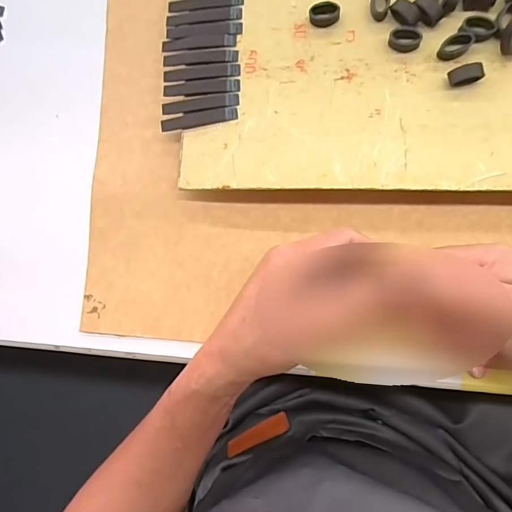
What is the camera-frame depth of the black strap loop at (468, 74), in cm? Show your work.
Edges: (447, 79), (484, 70)
Physical span across the line of sight ≈ 2.6 cm
Apparent span = √((484 − 447)² + (79 − 70)²) = 38 px
Focal length ≈ 410 px
Depth = focal length × physical span / apparent span = 410 × 2.6 / 38 = 28.1 cm
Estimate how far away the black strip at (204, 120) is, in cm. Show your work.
Edges: (160, 127), (237, 111)
Physical span across the line of sight ≈ 5.9 cm
Apparent span = √((237 − 160)² + (127 − 111)²) = 79 px
Depth = focal length × physical span / apparent span = 410 × 5.9 / 79 = 30.6 cm
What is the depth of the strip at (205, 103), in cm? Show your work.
Edges: (161, 109), (239, 97)
Physical span across the line of sight ≈ 5.9 cm
Apparent span = √((239 − 161)² + (109 − 97)²) = 79 px
Depth = focal length × physical span / apparent span = 410 × 5.9 / 79 = 30.6 cm
